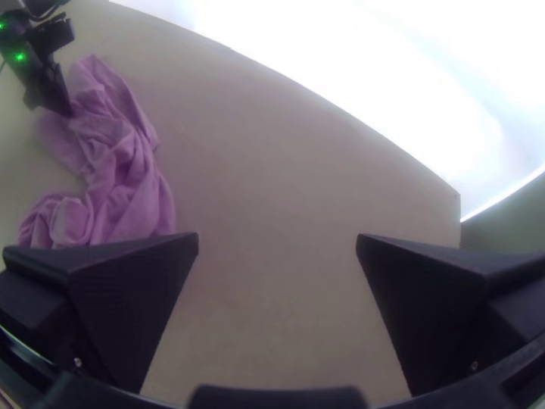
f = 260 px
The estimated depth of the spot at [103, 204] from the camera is 0.227 meters.
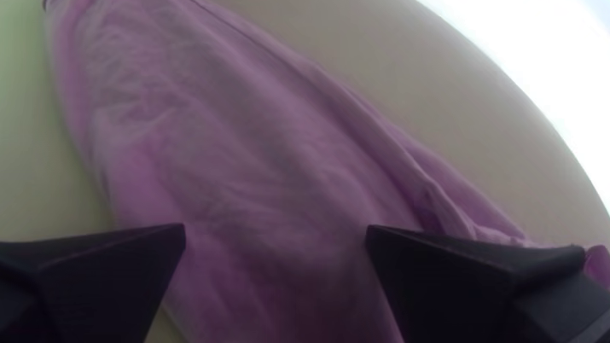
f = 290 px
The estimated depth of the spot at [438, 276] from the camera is 0.065 meters.
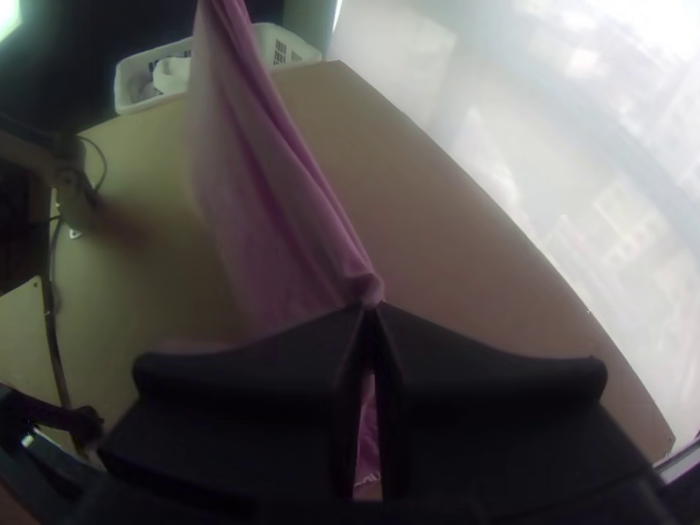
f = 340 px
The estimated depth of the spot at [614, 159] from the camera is 0.494 meters.
